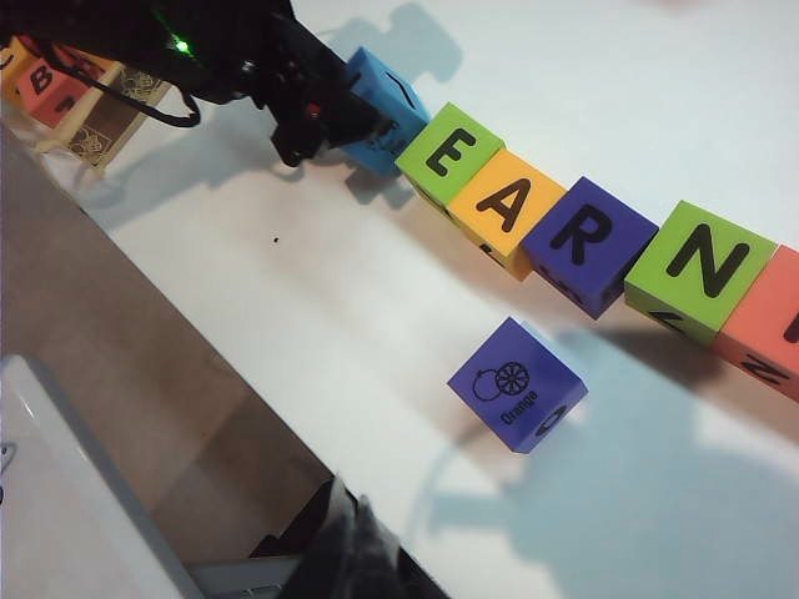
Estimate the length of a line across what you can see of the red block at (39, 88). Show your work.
Real span ≈ 5.6 cm
Opposite edges: (22, 76), (69, 108)
Span in the image = √((69 − 22)² + (108 − 76)²) = 57 px
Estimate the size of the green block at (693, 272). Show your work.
Real span ≈ 6.4 cm
Opposite edges: (660, 321), (729, 222)
Span in the image = √((729 − 660)² + (321 − 222)²) = 121 px
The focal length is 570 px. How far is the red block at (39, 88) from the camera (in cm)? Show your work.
Depth = focal length × real span / span in the image = 570 × 5.6 / 57 = 56.0 cm
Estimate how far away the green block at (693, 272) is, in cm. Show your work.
Depth = focal length × real span / span in the image = 570 × 6.4 / 121 = 30.1 cm
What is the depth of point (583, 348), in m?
0.350
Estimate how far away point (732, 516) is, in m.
0.301
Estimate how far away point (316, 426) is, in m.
0.403
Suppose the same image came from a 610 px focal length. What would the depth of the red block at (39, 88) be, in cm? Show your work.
Depth = focal length × real span / span in the image = 610 × 5.6 / 57 = 59.9 cm
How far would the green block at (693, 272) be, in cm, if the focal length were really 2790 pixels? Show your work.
Depth = focal length × real span / span in the image = 2790 × 6.4 / 121 = 147.6 cm
